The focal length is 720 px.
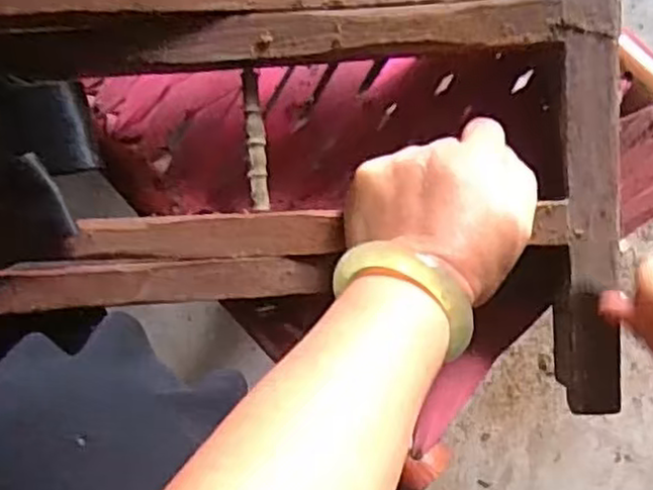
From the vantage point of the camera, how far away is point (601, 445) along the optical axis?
666 mm

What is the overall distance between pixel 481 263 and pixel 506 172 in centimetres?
5.3

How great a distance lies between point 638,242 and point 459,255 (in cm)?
44.3

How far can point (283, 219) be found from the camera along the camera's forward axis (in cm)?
40.1

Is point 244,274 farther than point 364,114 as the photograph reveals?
No

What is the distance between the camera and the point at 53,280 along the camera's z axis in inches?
16.06

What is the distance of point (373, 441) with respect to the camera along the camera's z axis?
27.4 cm

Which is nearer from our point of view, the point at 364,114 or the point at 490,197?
the point at 490,197

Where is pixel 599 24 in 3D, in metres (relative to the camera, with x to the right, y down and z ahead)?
(0.138, -0.109, 0.362)

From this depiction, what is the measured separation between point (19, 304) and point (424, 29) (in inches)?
10.13

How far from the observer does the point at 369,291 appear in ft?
1.069

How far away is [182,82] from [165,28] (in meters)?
0.058

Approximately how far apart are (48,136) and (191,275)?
0.113 meters

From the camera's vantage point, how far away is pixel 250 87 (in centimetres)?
41.2

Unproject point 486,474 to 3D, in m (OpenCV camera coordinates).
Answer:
(0.159, 0.228, 0.681)

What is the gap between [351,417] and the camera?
0.270 metres

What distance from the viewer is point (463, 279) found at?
0.339m

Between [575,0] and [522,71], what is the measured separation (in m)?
0.070

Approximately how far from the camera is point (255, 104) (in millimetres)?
412

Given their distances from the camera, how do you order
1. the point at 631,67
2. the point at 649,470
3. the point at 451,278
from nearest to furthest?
the point at 451,278, the point at 631,67, the point at 649,470

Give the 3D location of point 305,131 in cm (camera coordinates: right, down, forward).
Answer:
(-1.0, -6.5, 44.1)

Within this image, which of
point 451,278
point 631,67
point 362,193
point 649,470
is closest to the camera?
point 451,278

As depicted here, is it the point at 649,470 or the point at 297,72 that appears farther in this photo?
the point at 649,470
